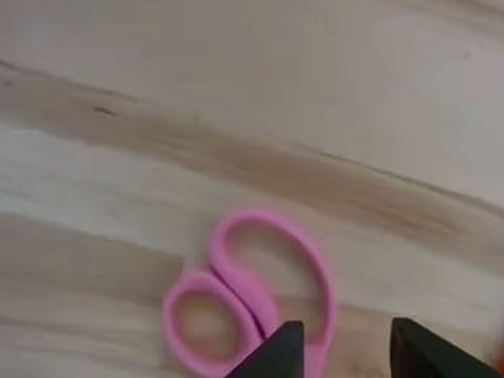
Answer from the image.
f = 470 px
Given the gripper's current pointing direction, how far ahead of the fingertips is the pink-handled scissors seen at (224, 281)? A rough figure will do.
4 cm

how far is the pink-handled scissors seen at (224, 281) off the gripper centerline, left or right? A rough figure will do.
4 cm left

